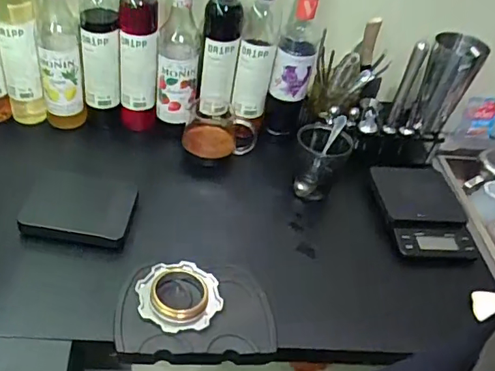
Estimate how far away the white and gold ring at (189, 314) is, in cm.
66.4
